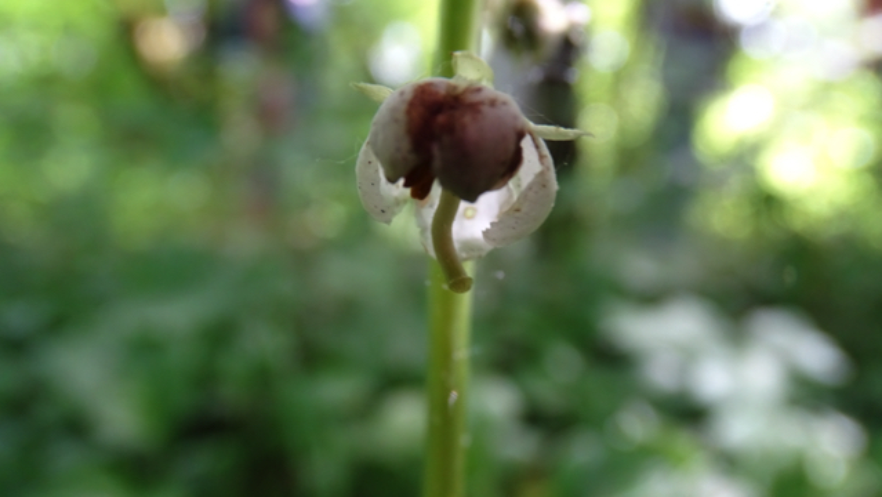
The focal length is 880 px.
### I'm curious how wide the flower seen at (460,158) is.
Around 1.1 cm, I'd say.

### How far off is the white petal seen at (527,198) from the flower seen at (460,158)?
Just about 0.6 cm.

